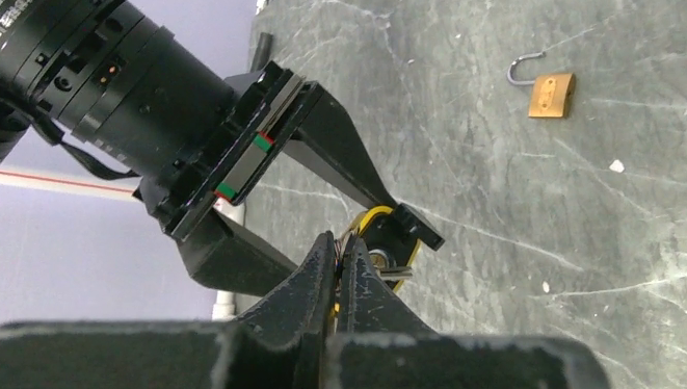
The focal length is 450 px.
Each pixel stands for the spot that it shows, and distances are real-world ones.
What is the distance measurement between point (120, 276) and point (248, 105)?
60.3 centimetres

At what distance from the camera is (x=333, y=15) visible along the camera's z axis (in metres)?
0.662

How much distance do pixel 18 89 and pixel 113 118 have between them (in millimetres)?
34

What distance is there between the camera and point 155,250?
72.1cm

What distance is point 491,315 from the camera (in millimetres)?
382

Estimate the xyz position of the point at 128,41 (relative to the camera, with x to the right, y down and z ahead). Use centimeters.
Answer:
(-8.2, -5.9, 17.5)

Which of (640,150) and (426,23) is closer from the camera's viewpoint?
(640,150)

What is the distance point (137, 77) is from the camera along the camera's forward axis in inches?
6.90

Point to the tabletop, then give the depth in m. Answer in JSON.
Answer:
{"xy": [506, 252], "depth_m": 0.381}

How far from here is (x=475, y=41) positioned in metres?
0.443

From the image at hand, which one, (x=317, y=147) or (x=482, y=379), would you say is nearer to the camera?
(x=482, y=379)

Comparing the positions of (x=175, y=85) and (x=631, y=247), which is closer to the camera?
(x=175, y=85)

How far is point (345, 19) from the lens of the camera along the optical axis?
63.4 centimetres

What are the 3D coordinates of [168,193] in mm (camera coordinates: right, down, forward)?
(-68, 0, 179)

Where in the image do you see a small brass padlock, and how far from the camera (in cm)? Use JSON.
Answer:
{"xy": [552, 96], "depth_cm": 35.7}

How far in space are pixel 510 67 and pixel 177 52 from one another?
0.314 meters

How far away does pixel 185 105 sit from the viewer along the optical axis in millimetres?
185

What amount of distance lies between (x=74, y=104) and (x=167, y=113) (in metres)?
0.033

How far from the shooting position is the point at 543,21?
0.386 meters
